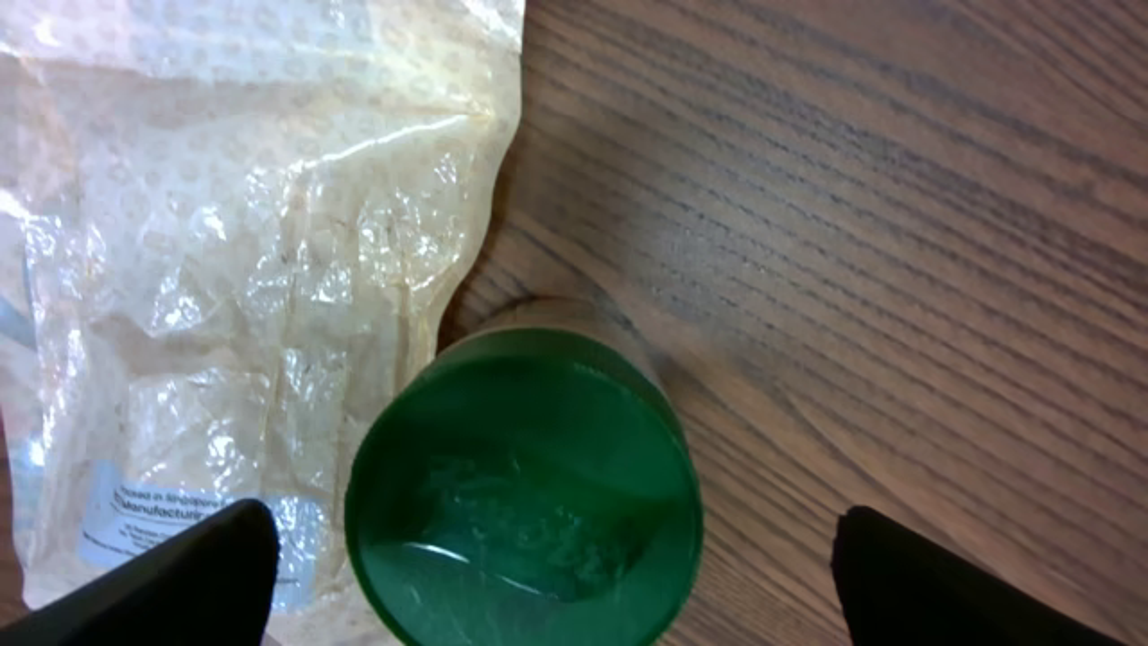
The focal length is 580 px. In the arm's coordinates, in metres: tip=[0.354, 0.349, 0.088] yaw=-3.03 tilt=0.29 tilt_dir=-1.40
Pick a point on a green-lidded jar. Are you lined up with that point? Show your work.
Green-lidded jar: at (524, 499)
Where the gripper would land: (568, 512)
Error right in the picture ≈ -0.008 m
Error up in the picture ≈ 0.002 m
Picture right, in the arm's axes = (cos(yaw), sin(yaw)) = (cos(-3.03), sin(-3.03)) = (-0.994, -0.111)
Picture up, in the arm's axes = (-sin(yaw), cos(yaw)) = (0.111, -0.994)
Move = error right · picture right + error up · picture up = -0.008 · (-0.994, -0.111) + 0.002 · (0.111, -0.994) = (0.008, -0.001) m
Goal = tip + move = (0.354, 0.349) + (0.008, -0.001) = (0.362, 0.348) m
Distance to move = √(0.008² + (-0.001)²) = 0.008 m
Lined up (within 0.02 m)? 0.008 < 0.02, so yes
